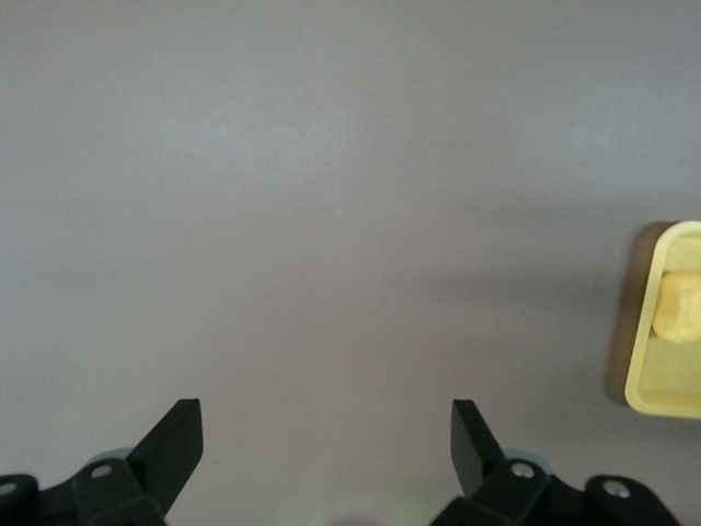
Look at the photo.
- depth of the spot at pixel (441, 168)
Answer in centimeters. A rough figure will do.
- Somewhere near 54 cm.
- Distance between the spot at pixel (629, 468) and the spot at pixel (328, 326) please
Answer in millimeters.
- Around 481 mm, point to point.
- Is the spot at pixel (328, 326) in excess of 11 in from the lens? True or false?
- True.
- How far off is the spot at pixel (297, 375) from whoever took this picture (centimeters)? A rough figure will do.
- Approximately 63 cm.
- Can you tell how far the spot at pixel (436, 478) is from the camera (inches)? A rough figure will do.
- Approximately 25 in.
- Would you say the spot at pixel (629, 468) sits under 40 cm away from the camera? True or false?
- False.
